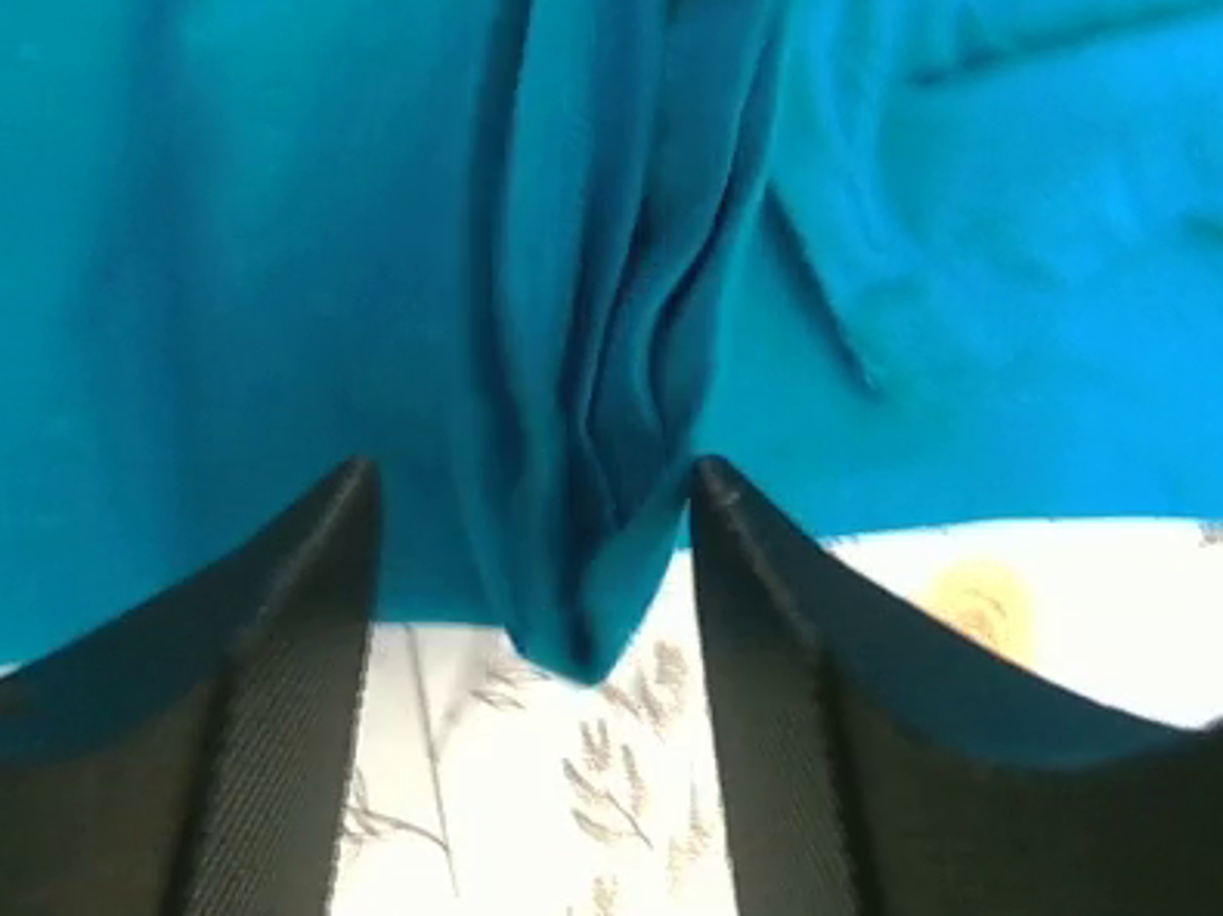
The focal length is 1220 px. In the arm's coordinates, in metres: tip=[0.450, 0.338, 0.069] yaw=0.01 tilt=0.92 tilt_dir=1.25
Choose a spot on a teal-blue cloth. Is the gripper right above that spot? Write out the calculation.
Teal-blue cloth: at (181, 35)
Spot straight below the gripper: (468, 460)
Offset right in the image ≈ -0.037 m
Offset up in the image ≈ 0.058 m
Image right, in the arm's axes = (cos(yaw), sin(yaw)) = (cos(0.01), sin(0.01)) = (1.000, 0.010)
Image up, in the arm's axes = (-sin(yaw), cos(yaw)) = (-0.010, 1.000)
Move = offset right × image right + offset up × image up = -0.037 × (1.000, 0.010) + 0.058 × (-0.010, 1.000) = (-0.038, 0.058) m
Target = tip + move = (0.450, 0.338) + (-0.038, 0.058) = (0.412, 0.396) m
Length of the move = √((-0.038)² + 0.058²) = 0.069 m
Lined up (within 0.02 m)? 0.069 ≥ 0.02, so no
